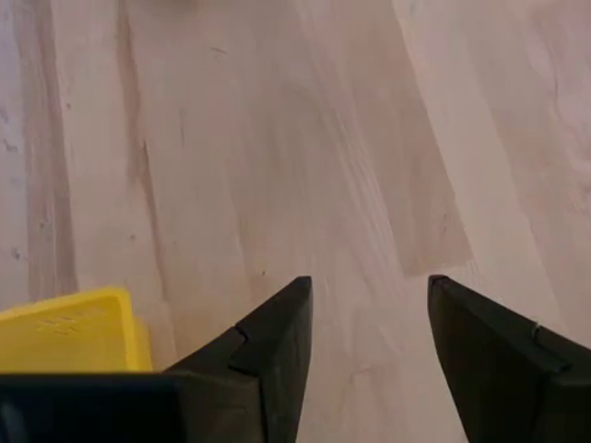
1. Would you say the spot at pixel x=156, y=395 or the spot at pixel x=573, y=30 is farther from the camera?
the spot at pixel x=573, y=30
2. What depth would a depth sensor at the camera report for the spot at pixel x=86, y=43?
0.274 m
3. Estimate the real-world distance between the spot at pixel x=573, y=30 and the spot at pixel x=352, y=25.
0.176 m
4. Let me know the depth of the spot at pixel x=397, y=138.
0.265 m
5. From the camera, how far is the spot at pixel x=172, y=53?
0.275 m
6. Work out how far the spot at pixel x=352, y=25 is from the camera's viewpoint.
0.287 m
